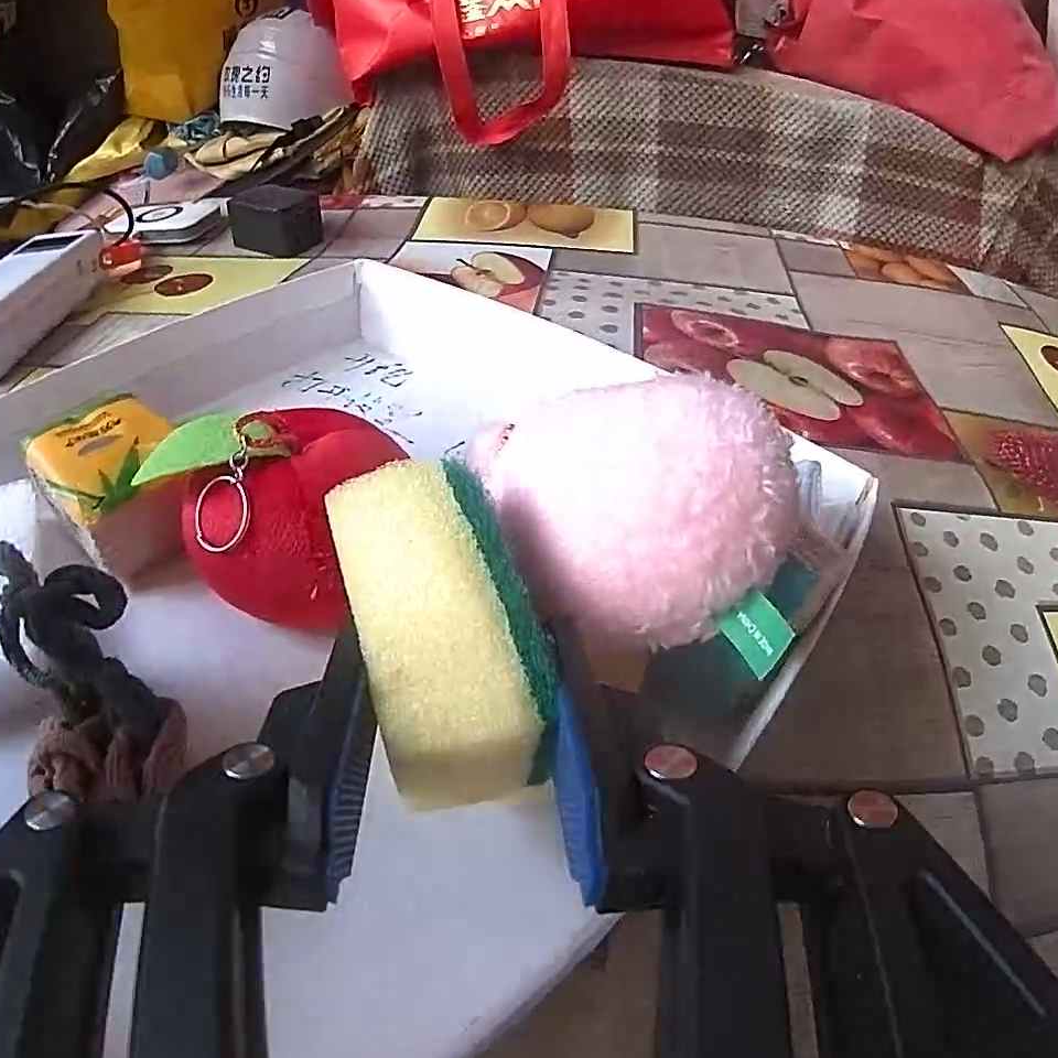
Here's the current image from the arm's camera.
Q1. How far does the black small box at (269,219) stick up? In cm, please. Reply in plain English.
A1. It's 3 cm tall.

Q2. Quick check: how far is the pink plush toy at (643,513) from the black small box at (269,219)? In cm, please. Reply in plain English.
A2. My estimate is 40 cm.

